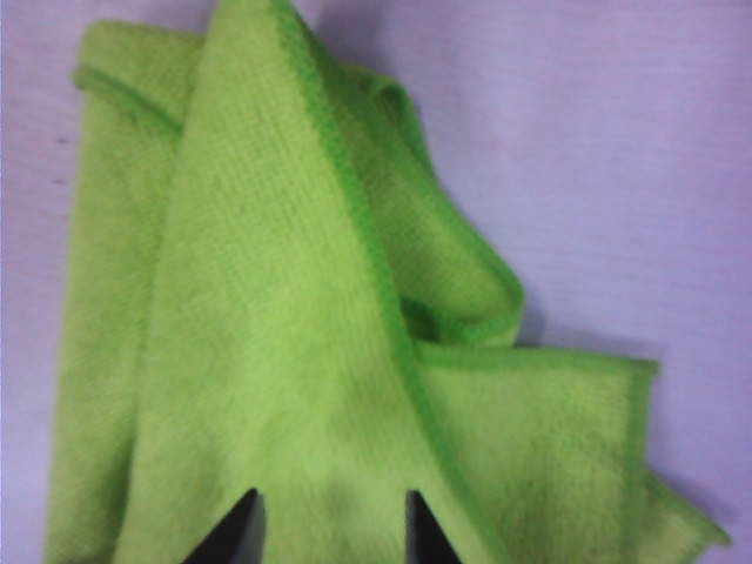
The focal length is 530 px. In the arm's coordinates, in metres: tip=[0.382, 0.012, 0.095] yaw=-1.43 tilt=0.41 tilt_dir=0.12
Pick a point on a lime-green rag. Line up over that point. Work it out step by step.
Lime-green rag: at (294, 353)
Spot straight below the gripper: (348, 416)
Gap right in the image ≈ -0.014 m
Gap up in the image ≈ 0.016 m
Image right, in the arm's axes = (cos(yaw), sin(yaw)) = (cos(-1.43), sin(-1.43)) = (0.140, -0.990)
Image up, in the arm's axes = (-sin(yaw), cos(yaw)) = (0.990, 0.140)
Move = gap right × image right + gap up × image up = -0.014 × (0.140, -0.990) + 0.016 × (0.990, 0.140) = (0.014, 0.016) m
New position = tip + move = (0.382, 0.012) + (0.014, 0.016) = (0.396, 0.028) m
Length of the move = √(0.014² + 0.016²) = 0.021 m
Lined up already (within 0.02 m)? 0.021 ≥ 0.02, so no
